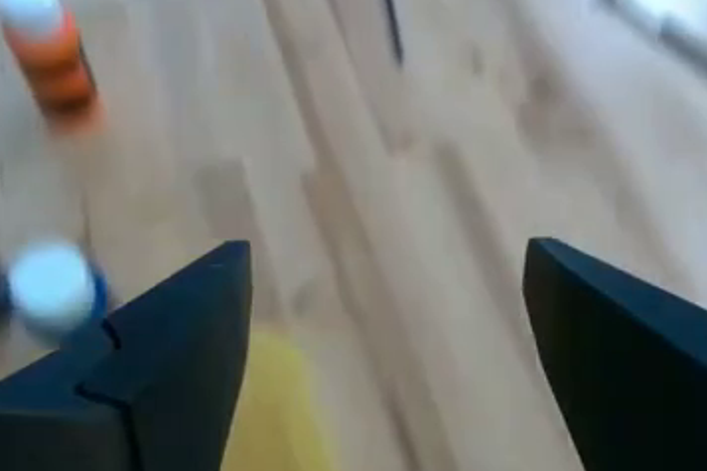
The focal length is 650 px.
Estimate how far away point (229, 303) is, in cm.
8.7
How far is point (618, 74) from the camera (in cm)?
44.7
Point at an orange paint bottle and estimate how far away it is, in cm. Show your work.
Pixel: (38, 24)
Edges: (17, 58), (75, 29)
Span in pixels = √((75 - 17)² + (58 - 29)²) = 65 px
Physical span ≈ 3.1 cm
Distance = focal length × physical span / span in pixels = 650 × 3.1 / 65 = 31.0 cm
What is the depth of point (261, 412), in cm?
31.4
